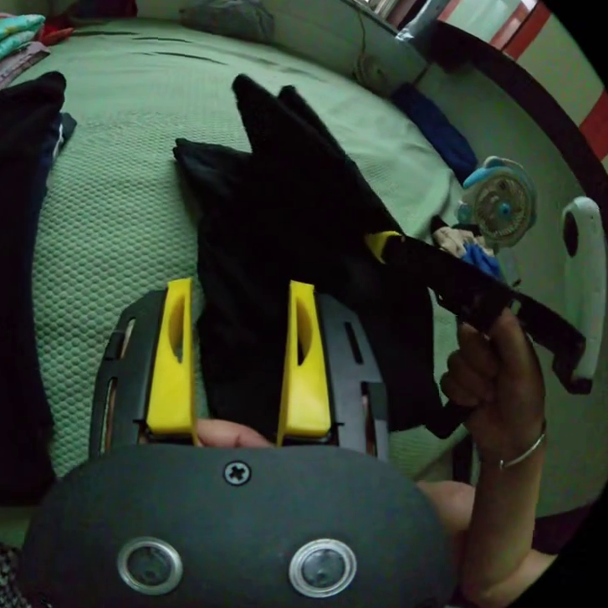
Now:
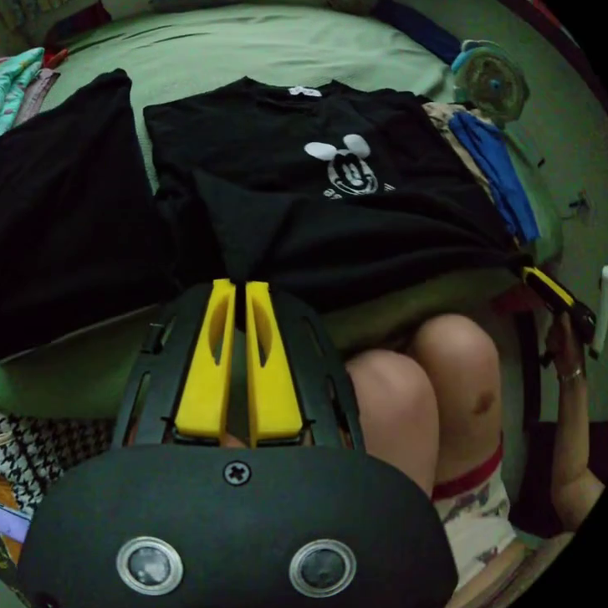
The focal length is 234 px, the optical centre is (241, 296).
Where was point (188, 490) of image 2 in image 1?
on the gripper
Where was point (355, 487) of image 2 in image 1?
on the gripper
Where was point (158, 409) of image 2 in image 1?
on the gripper
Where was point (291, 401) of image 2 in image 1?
moved
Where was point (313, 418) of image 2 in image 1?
on the gripper
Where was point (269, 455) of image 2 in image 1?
on the gripper
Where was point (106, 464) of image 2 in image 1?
on the gripper
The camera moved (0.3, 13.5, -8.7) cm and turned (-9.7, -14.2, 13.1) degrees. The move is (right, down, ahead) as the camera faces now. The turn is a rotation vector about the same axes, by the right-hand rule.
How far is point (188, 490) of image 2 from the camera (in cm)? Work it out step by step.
Same point in image 1: it moves with the camera, so can't triangulate
Estimated depth ~ 4.3 cm
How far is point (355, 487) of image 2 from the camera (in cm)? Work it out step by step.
Same point in image 1: it moves with the camera, so can't triangulate
Estimated depth ~ 4.2 cm
